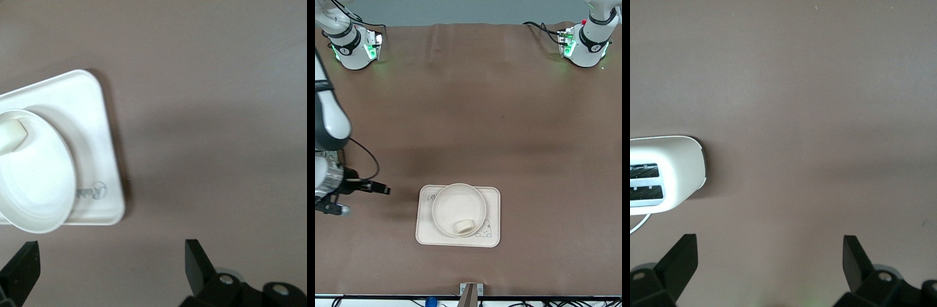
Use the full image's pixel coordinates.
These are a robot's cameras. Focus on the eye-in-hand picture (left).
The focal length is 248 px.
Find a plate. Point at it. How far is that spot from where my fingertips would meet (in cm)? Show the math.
Where the fingertips would meet: pixel (112, 244), depth: about 16.4 cm
Plate: pixel (31, 189), depth: about 42.0 cm
Ahead = object depth - fingertip depth = 42.0 - 16.4 = 25.6 cm
Right of the fingertips: about -15.5 cm
Down from the fingertips: about 0.0 cm
Straight-line distance = sqrt(ahead^2 + right^2 + down^2) = sqrt(25.6^2 + (-15.5)^2 + 0.0^2) = 29.9 cm
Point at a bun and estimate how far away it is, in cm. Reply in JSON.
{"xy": [6, 136], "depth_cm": 39.2}
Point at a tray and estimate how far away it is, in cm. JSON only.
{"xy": [95, 120], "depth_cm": 34.1}
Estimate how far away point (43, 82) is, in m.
0.35
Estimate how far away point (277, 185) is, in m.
0.27
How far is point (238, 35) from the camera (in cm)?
25.6
